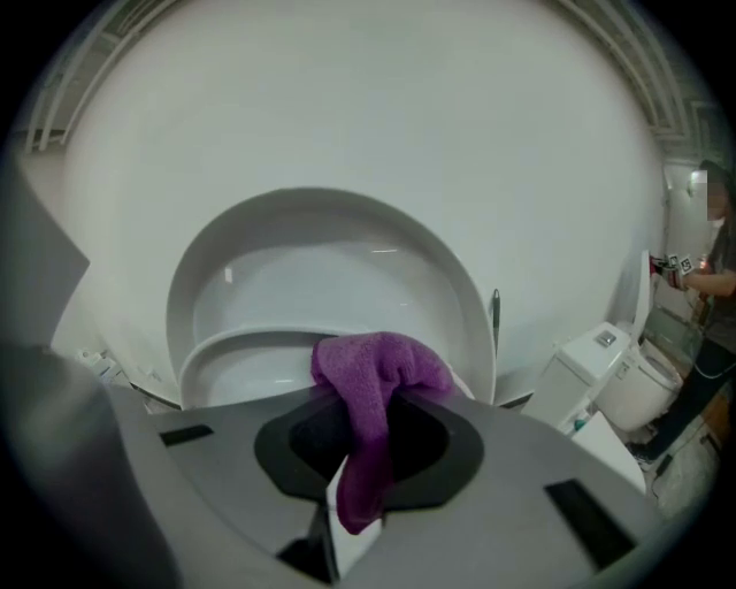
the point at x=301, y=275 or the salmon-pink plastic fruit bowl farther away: not in view
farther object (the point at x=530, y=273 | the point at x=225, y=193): the point at x=530, y=273
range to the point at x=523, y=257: 46.8 centimetres
